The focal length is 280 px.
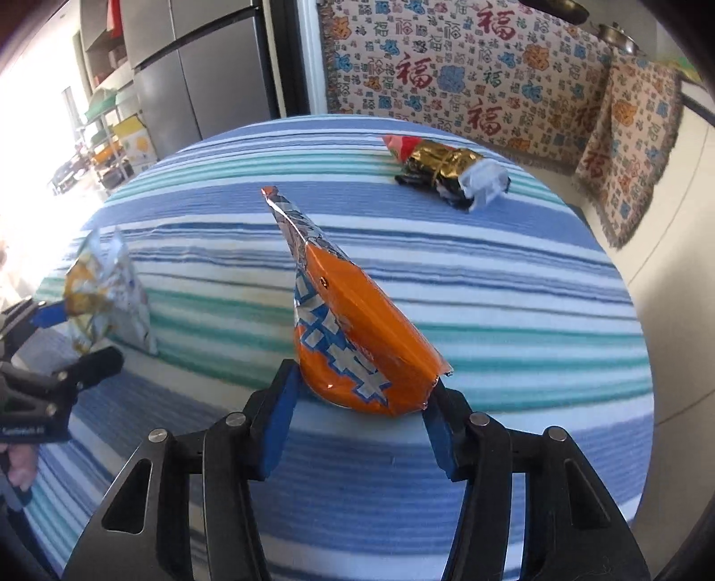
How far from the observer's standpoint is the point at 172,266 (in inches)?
6.29

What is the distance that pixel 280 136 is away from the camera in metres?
0.29

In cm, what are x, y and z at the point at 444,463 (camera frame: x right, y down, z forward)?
(2.7, 5.1, 6.9)

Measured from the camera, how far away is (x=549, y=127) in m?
0.60

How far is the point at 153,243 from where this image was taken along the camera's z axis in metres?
0.18

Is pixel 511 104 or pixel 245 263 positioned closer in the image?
pixel 245 263

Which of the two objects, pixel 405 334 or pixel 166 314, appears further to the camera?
pixel 166 314

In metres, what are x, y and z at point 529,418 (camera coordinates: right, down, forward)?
(0.077, 0.055, 0.095)

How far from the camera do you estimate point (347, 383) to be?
9.7 centimetres

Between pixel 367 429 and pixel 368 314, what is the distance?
5.2cm

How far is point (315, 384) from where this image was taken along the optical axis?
0.10 meters

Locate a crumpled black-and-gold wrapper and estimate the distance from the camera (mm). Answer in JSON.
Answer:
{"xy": [440, 172], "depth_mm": 185}

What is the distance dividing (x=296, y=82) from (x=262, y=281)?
914 mm

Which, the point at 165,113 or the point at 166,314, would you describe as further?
the point at 165,113

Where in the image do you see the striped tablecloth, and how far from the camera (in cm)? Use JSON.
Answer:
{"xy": [514, 277], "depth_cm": 14.4}

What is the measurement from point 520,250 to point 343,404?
14.9 centimetres

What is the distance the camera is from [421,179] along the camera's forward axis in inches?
7.89

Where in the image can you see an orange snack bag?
(358, 331)

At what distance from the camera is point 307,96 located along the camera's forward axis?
74.8cm

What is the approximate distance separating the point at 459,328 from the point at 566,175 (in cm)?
102.4
